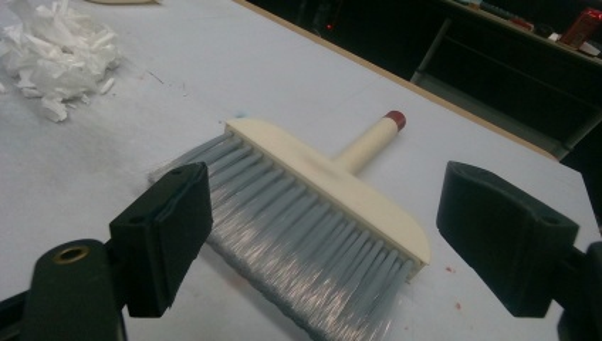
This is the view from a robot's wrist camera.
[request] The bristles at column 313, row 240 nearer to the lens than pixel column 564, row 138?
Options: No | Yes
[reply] Yes
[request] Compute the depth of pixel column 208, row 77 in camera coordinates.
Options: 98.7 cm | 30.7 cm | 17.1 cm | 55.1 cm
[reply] 30.7 cm
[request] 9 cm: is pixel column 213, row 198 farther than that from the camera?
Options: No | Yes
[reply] Yes
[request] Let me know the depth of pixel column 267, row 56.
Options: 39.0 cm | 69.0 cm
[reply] 39.0 cm
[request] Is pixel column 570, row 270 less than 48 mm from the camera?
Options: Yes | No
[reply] No
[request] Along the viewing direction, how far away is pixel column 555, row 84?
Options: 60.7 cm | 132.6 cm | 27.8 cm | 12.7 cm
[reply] 132.6 cm
